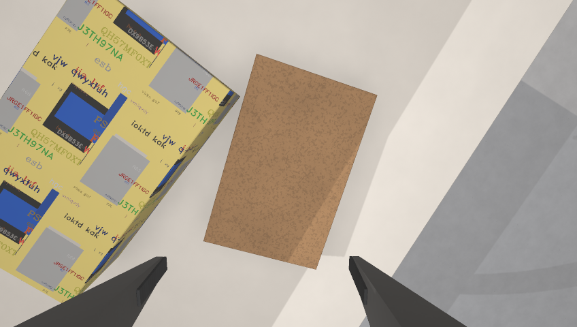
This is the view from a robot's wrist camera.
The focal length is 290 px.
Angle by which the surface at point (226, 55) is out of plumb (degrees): 90°
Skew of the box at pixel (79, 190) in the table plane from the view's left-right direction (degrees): 51°
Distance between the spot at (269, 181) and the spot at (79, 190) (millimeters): 175 mm
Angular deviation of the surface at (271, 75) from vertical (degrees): 90°
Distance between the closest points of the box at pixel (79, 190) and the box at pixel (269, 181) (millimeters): 7 mm
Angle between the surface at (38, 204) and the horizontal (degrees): 0°
